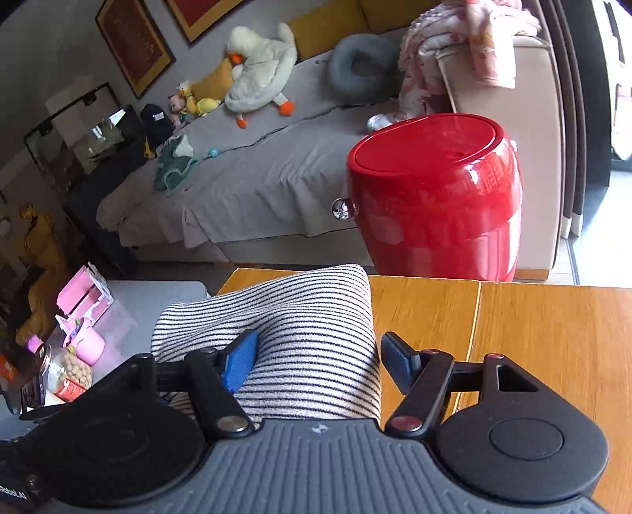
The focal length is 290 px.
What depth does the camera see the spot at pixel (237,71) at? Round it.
Roughly 143 centimetres
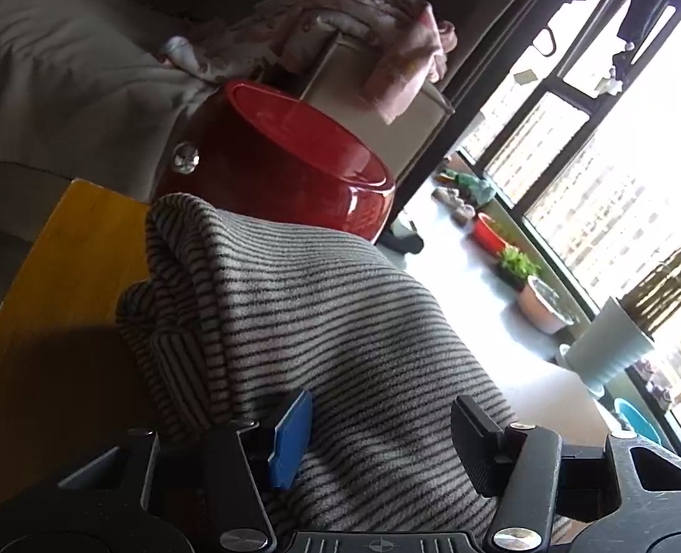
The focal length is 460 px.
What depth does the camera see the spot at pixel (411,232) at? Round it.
Roughly 194 centimetres
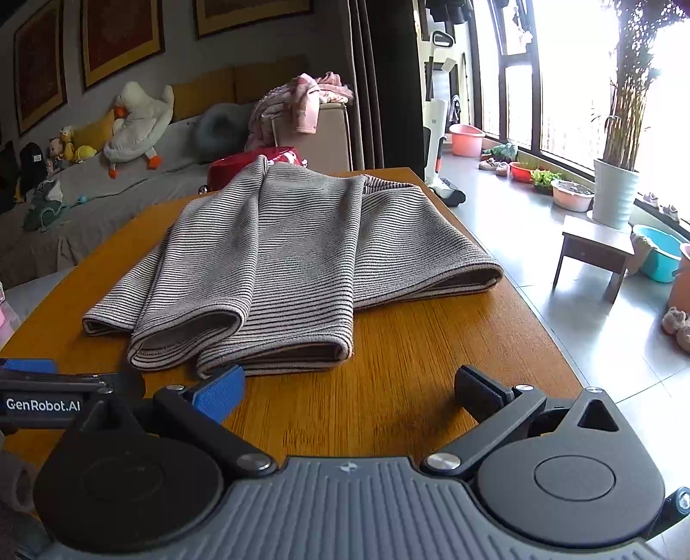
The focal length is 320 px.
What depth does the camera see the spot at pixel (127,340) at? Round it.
Roughly 21 centimetres
